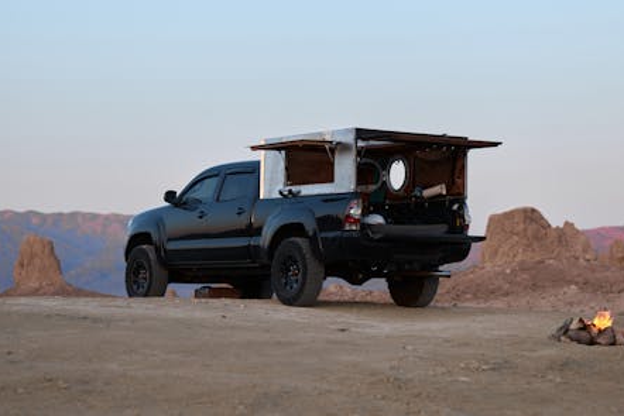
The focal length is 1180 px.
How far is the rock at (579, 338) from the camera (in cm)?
1152.3
